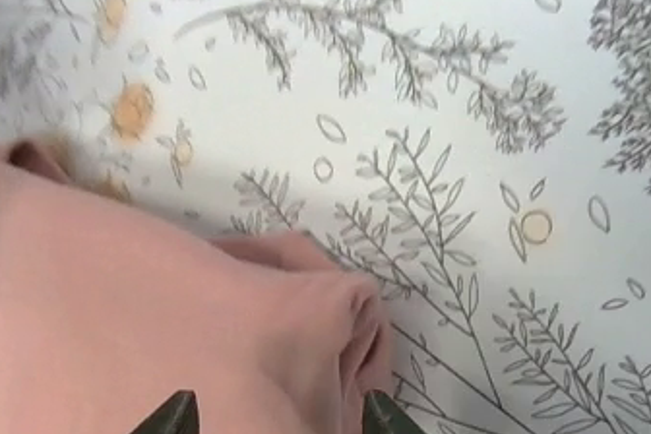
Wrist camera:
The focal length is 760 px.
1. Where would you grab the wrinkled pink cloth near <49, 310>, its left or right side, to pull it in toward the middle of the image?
Right.
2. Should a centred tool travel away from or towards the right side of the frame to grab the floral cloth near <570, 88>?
Towards.
